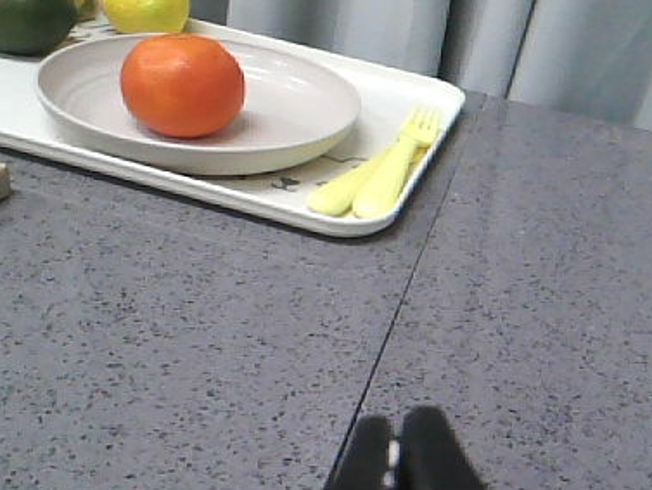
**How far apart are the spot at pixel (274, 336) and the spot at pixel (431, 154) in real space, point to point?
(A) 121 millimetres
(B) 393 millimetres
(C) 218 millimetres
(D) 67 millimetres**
(C) 218 millimetres

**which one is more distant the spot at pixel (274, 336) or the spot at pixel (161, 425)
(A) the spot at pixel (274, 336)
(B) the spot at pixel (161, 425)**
(A) the spot at pixel (274, 336)

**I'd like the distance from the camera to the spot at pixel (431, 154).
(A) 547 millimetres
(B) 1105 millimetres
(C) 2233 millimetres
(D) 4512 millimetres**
(A) 547 millimetres

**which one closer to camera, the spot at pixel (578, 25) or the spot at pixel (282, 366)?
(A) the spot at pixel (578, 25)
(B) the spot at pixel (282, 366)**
(B) the spot at pixel (282, 366)

